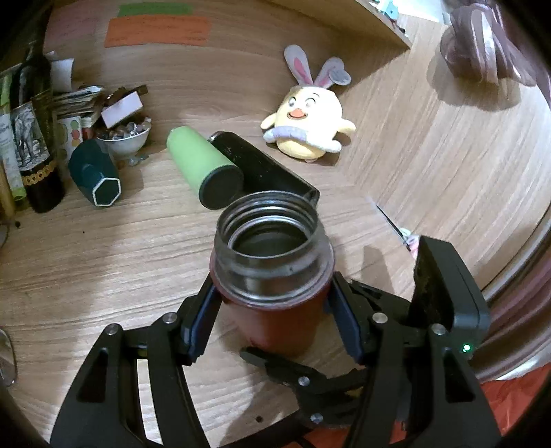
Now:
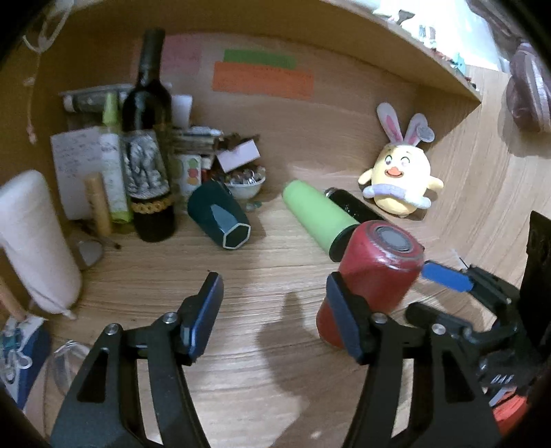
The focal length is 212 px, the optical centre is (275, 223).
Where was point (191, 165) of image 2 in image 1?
[73, 127]
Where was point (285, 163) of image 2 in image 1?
[177, 112]
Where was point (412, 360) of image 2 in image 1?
hidden
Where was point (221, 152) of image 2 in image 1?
[105, 109]
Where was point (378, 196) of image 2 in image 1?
[279, 140]
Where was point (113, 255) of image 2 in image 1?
[15, 233]
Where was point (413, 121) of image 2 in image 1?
[327, 64]
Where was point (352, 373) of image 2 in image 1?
[217, 340]
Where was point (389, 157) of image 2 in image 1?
[293, 98]
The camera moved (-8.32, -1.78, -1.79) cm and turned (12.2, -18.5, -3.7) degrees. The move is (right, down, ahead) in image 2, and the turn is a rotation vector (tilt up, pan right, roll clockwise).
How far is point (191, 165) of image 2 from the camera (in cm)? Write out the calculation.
In image 1: (73, 127)
Lens distortion: too large to triangulate
Depth by eye ~ 30.7 cm
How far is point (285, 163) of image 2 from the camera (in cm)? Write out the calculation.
In image 1: (177, 112)
Lens distortion: too large to triangulate
Depth by eye ~ 47.6 cm
